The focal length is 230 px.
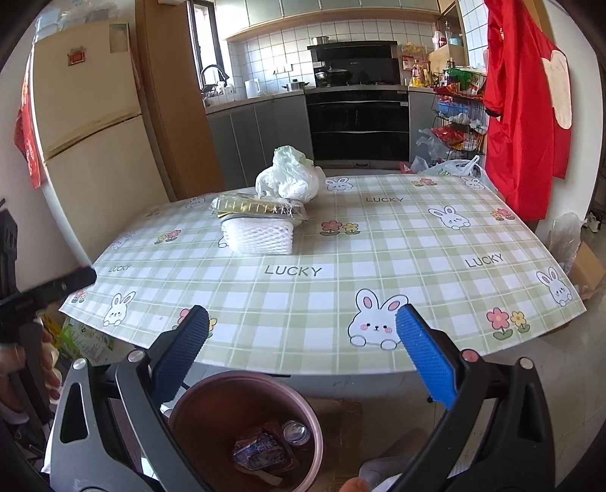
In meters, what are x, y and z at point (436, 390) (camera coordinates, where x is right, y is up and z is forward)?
(0.050, -0.056, 0.064)

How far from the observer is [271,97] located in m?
1.810

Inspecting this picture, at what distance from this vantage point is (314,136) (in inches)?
79.64

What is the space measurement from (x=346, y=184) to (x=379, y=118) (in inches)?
60.72

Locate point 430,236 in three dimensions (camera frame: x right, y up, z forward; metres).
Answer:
(0.242, 0.012, 0.401)

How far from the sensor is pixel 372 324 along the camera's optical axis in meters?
0.276

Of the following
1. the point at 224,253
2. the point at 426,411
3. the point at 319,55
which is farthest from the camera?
the point at 319,55

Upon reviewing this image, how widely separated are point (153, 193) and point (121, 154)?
23.8cm

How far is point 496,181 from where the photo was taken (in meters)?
0.721

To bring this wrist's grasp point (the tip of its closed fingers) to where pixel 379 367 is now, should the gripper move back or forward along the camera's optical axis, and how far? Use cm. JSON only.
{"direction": "forward", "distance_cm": 9.7}

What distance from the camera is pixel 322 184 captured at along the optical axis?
437 mm

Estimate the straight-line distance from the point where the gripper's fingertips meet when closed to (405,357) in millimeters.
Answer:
183

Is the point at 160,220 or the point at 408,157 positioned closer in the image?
the point at 160,220

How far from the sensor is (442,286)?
0.301 m

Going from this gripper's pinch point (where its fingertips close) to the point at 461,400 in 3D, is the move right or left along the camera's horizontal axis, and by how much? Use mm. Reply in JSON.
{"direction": "right", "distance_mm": 45}

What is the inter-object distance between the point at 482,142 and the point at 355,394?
1.565 m

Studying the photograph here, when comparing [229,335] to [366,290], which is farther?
[366,290]

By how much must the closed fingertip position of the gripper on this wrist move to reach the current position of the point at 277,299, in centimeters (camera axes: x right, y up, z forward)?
(-3.9, -4.7, 20.6)

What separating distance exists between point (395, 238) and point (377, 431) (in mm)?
559

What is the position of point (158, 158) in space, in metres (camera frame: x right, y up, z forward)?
(-0.636, 0.371, 0.836)

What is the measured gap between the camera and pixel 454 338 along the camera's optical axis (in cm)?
23.1

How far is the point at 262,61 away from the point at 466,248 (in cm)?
284.0

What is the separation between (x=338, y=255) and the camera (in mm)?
396

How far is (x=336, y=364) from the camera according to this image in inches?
9.45

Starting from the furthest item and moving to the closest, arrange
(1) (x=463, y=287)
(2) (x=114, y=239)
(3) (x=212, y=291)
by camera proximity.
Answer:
(2) (x=114, y=239) → (3) (x=212, y=291) → (1) (x=463, y=287)

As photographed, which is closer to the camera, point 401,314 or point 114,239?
point 401,314

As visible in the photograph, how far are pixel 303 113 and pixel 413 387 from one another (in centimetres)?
213.6
